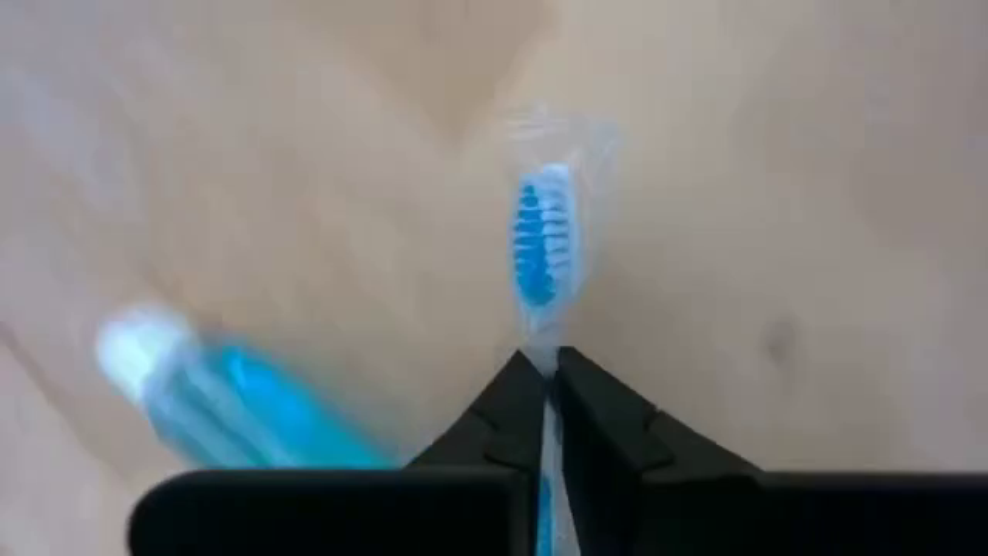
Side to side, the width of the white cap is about 3.0 centimeters.
